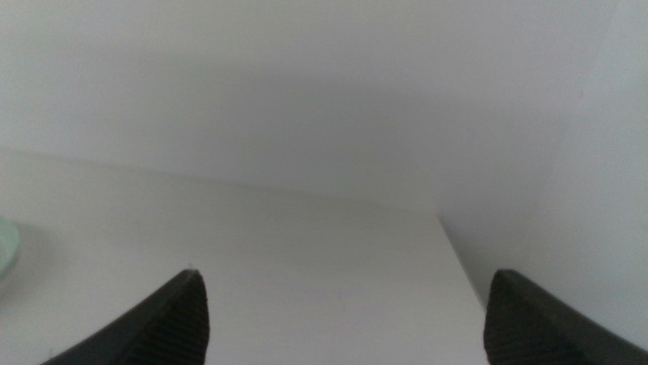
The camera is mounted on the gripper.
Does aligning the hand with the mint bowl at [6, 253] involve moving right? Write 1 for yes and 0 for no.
0
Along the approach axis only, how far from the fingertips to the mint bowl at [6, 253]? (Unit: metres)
0.256
